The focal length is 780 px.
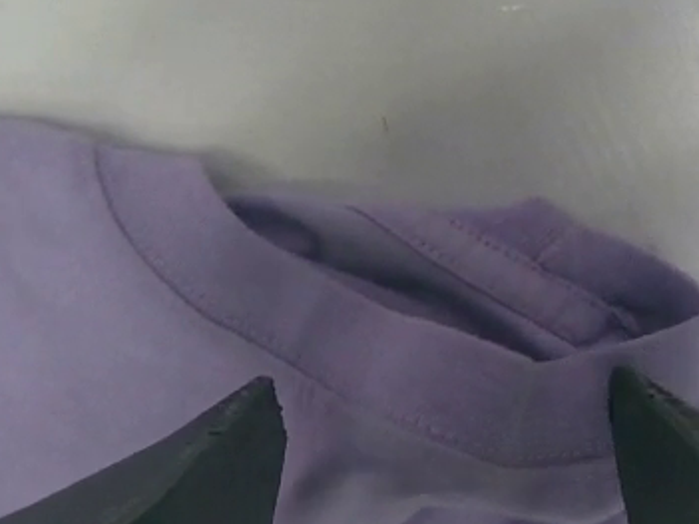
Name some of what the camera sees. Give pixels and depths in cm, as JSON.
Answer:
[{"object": "ribbed collar", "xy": [413, 351], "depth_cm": 15.2}]

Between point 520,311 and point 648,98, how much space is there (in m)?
0.049

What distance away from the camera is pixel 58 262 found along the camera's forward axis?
0.173m

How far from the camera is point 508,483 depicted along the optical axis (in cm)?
14.9

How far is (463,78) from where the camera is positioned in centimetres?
15.8

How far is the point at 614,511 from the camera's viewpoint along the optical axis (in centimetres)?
14.9

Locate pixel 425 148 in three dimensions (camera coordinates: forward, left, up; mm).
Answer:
(164, -16, 24)

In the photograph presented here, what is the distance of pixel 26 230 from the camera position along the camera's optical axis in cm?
17.5

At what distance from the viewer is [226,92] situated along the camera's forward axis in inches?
6.94

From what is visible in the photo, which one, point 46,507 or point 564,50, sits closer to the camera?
point 46,507

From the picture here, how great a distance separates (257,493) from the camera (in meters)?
0.129

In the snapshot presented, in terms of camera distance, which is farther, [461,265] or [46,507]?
[461,265]

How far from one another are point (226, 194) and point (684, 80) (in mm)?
100

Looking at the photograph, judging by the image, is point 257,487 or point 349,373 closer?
point 257,487

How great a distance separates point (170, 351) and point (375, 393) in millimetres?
45

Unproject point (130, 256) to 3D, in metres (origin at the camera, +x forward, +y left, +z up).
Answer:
(0.167, 0.044, 0.001)

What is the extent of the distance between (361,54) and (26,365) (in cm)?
10.0

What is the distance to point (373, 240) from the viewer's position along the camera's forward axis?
159 millimetres
